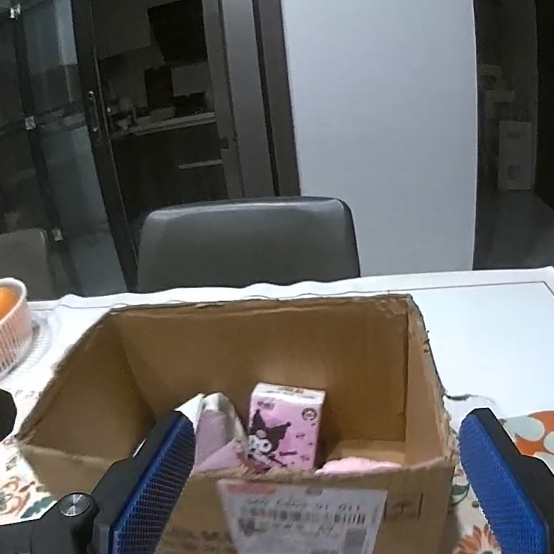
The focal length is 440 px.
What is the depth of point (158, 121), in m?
3.184
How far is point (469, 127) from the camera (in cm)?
126.6
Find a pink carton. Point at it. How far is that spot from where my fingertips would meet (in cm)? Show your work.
Where the fingertips would meet: pixel (329, 417), depth: about 12.9 cm
Pink carton: pixel (281, 415), depth: about 30.8 cm
Forward = object depth - fingertip depth = 30.8 - 12.9 = 17.9 cm
Right of the fingertips: about -3.3 cm
Down from the fingertips: about 4.9 cm
Straight-line distance = sqrt(forward^2 + right^2 + down^2) = sqrt(17.9^2 + (-3.3)^2 + 4.9^2) = 18.8 cm
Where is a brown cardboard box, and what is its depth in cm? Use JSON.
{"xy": [143, 360], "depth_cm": 32.7}
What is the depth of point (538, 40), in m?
2.691
